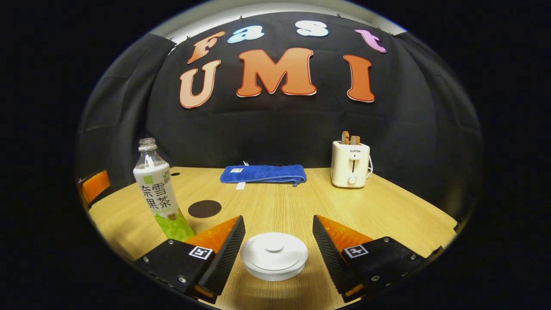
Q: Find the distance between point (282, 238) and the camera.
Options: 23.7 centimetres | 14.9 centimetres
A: 14.9 centimetres
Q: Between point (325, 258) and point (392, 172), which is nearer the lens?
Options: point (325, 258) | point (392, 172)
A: point (325, 258)
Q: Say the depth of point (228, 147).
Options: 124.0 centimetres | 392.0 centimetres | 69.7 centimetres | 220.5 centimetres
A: 69.7 centimetres
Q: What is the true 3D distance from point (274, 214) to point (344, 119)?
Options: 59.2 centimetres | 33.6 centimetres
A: 59.2 centimetres
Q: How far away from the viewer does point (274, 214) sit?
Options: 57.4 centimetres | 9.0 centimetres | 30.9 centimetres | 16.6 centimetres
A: 30.9 centimetres
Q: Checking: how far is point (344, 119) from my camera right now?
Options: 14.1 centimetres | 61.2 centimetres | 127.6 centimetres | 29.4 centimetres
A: 61.2 centimetres
